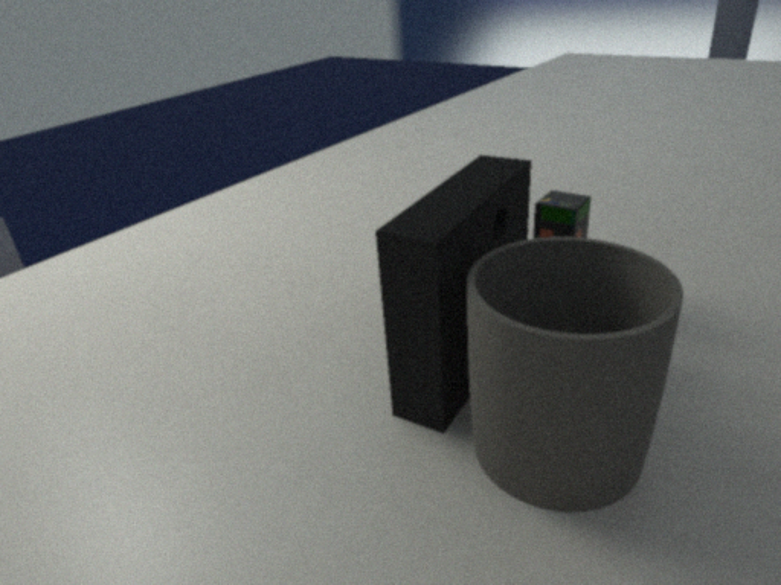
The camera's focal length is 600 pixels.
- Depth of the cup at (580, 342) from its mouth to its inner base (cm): 10.2
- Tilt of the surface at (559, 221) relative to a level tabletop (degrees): 90
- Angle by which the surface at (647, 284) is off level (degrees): 90
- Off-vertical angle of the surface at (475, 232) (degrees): 0
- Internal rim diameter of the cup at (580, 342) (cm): 9.1
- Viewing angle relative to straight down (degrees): 60
